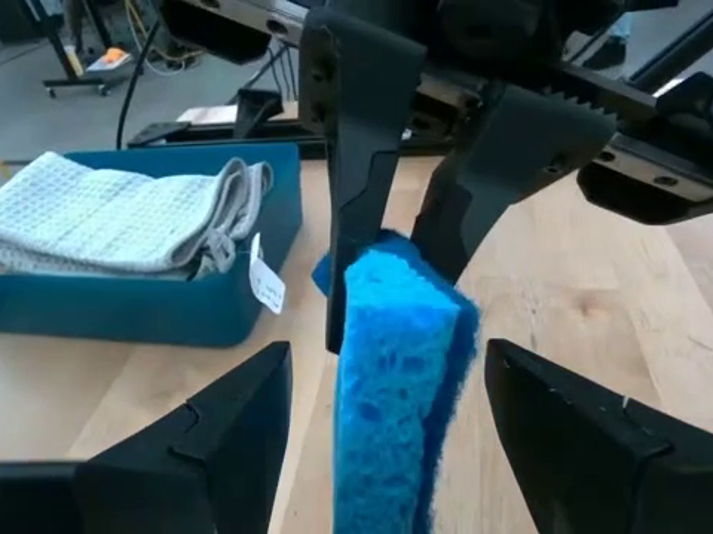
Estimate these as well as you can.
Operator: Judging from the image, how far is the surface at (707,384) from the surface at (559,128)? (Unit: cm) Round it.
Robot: ~23 cm
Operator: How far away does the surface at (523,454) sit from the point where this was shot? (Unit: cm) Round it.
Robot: ~9 cm
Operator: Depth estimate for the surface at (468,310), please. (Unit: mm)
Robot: ~73 mm
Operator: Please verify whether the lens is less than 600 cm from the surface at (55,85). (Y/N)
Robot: Y
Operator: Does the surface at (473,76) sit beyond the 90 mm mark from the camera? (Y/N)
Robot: Y
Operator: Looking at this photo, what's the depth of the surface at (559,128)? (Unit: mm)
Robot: ~112 mm
